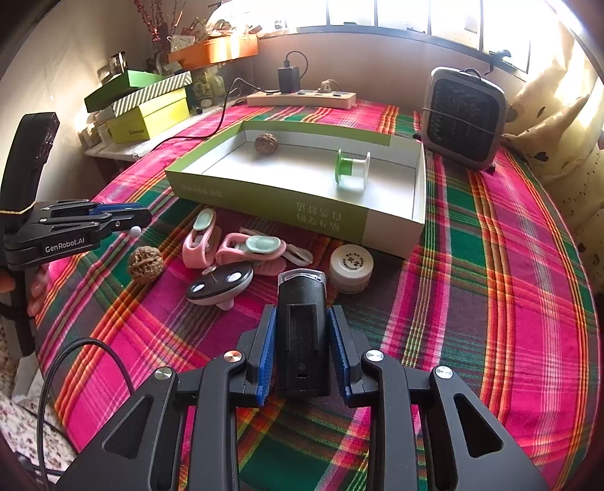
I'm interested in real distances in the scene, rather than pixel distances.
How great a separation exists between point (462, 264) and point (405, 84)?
539 millimetres

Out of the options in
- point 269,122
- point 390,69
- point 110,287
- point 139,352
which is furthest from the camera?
point 390,69

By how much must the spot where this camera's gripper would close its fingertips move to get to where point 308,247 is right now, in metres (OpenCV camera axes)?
(0.005, -0.040, 0.040)

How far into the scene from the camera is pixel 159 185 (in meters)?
0.257

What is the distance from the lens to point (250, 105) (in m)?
0.478

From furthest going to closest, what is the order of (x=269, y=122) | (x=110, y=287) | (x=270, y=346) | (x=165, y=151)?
(x=165, y=151)
(x=269, y=122)
(x=110, y=287)
(x=270, y=346)

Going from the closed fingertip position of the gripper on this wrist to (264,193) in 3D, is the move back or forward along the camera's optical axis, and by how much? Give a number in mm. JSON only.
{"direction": "forward", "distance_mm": 35}

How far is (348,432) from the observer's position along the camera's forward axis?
90mm

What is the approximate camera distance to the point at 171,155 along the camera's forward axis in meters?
0.318

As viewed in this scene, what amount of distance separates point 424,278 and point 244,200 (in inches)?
5.84

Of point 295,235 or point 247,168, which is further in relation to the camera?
point 247,168

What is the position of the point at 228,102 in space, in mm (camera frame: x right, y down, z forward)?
(-211, -441, 552)

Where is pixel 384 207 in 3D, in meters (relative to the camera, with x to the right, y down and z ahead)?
(0.073, -0.040, 0.191)

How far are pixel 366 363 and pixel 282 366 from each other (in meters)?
0.040

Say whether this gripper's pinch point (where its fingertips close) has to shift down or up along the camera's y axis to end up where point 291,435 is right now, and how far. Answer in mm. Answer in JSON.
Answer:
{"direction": "down", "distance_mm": 55}

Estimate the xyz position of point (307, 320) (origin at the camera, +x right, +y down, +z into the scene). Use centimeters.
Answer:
(0.3, 3.1, 10.4)

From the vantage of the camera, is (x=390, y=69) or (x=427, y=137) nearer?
(x=427, y=137)

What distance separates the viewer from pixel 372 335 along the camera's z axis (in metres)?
0.124

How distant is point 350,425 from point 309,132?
28.8 centimetres

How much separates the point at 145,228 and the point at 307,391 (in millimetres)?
217

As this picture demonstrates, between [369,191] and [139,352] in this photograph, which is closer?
[139,352]

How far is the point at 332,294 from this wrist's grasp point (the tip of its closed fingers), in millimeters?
27

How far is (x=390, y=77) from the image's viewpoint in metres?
0.437

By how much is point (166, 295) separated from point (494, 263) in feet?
0.867

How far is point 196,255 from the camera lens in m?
0.149

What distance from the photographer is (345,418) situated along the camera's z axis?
3.75 inches

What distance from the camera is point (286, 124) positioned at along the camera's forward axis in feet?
0.859
